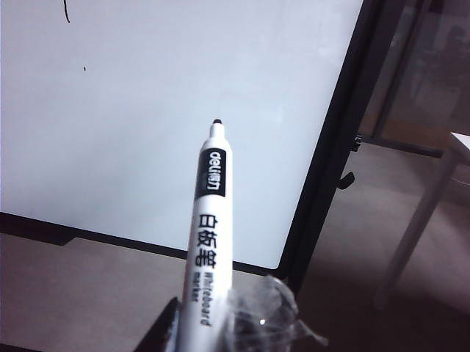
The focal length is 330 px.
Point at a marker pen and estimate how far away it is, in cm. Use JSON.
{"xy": [208, 276], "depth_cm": 9.5}
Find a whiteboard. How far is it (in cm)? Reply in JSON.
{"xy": [114, 93], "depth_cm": 39.8}
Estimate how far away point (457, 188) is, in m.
2.563
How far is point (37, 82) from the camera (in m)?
0.400
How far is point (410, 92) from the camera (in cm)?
283.3
